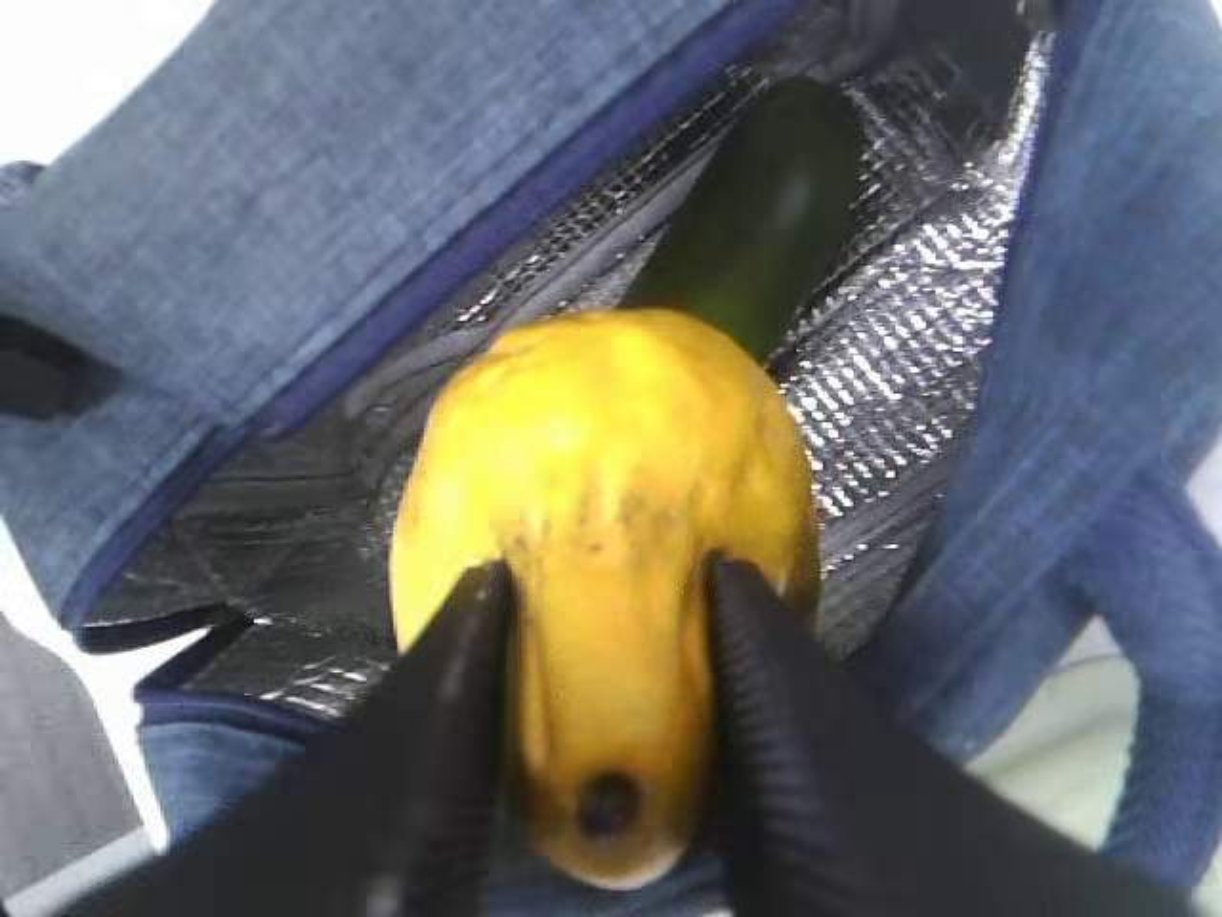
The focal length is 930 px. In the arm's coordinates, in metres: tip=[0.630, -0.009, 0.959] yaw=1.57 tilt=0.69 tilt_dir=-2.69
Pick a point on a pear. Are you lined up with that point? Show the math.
Pear: pixel (602, 554)
Where the gripper would land if lowered vertically: (606, 620)
Error right in the image ≈ 0.005 m
Error up in the image ≈ 0.008 m
Image right, in the arm's axes = (cos(yaw), sin(yaw)) = (cos(1.57), sin(1.57)) = (0.001, 1.000)
Image up, in the arm's axes = (-sin(yaw), cos(yaw)) = (-1.000, 0.001)
Move = error right · image right + error up · image up = 0.005 · (0.001, 1.000) + 0.008 · (-1.000, 0.001) = (-0.008, 0.005) m
New position = tip + move = (0.630, -0.009) + (-0.008, 0.005) = (0.622, -0.004) m
Length of the move = √((-0.008)² + 0.005²) = 0.009 m
Lined up (within 0.02 m)? 0.009 < 0.02, so yes
